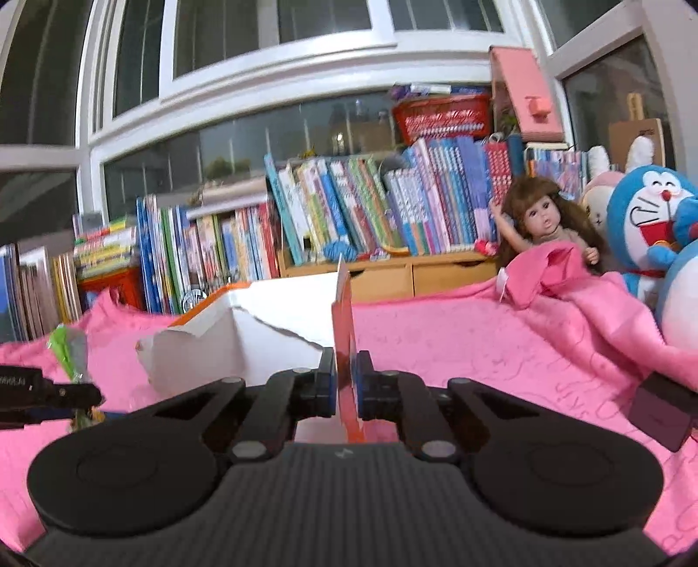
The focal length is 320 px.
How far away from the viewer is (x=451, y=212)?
61.6cm

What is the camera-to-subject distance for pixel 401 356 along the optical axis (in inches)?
15.85

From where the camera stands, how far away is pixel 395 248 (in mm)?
630

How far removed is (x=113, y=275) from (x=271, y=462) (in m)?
0.800

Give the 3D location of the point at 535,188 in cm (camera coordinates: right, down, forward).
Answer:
(31.5, -14.8, 45.9)

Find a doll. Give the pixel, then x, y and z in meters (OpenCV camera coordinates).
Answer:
(545, 227), at (0.326, -0.083, 0.453)

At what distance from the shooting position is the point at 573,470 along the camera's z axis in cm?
4.1

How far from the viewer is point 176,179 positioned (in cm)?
93.1

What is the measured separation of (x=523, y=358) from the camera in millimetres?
336

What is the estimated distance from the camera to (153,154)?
91.0 centimetres

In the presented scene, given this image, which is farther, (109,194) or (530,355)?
(109,194)

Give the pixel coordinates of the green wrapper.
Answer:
(70, 349)

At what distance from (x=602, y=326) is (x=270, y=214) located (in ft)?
1.952

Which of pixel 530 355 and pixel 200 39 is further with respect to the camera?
pixel 200 39

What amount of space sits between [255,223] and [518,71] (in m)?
0.675

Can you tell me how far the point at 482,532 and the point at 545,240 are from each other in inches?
21.37

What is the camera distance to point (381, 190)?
0.655 metres

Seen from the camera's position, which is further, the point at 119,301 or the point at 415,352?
the point at 119,301

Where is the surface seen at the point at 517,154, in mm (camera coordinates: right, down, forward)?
(346, -249, 555)
